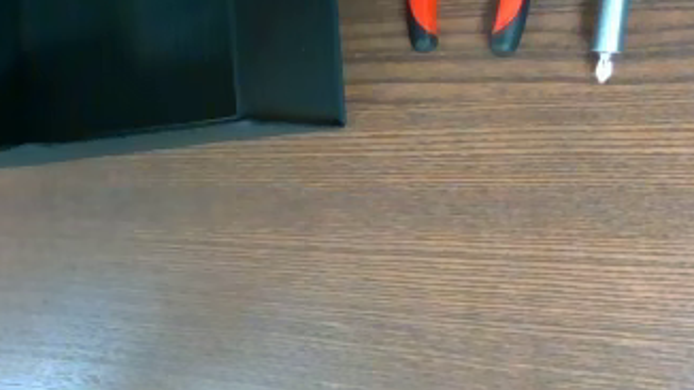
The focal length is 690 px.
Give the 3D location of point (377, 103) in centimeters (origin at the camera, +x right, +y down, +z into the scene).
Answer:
(1.4, -4.2, 31.3)

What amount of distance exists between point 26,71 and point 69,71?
1.23 inches

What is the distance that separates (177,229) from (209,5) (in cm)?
11.6

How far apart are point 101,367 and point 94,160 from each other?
0.11 metres

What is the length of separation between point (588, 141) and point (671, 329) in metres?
0.08

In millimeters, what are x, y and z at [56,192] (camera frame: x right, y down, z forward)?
(-164, -2, 395)

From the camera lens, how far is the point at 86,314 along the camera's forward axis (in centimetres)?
39.0

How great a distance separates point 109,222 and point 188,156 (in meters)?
0.06

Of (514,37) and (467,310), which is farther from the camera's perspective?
(467,310)

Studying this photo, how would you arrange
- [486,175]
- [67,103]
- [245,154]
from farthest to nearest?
[67,103] > [245,154] > [486,175]

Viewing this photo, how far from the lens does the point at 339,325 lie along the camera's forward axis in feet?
1.07

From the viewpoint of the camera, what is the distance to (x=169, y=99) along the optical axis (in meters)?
0.36

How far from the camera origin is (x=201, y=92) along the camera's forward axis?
35.0 centimetres

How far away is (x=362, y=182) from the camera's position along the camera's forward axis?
318 mm

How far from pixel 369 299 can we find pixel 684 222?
0.14 metres

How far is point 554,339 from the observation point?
0.941ft

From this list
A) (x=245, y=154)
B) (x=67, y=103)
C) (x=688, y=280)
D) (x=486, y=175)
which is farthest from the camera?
(x=67, y=103)

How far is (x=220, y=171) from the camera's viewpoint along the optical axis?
1.145 ft

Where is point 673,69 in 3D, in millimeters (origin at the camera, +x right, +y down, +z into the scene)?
(127, -49, 262)

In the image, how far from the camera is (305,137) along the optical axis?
33.0 cm

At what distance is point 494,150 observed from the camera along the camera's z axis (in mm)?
292

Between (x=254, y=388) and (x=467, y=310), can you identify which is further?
(x=254, y=388)

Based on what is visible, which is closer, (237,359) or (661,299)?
(661,299)
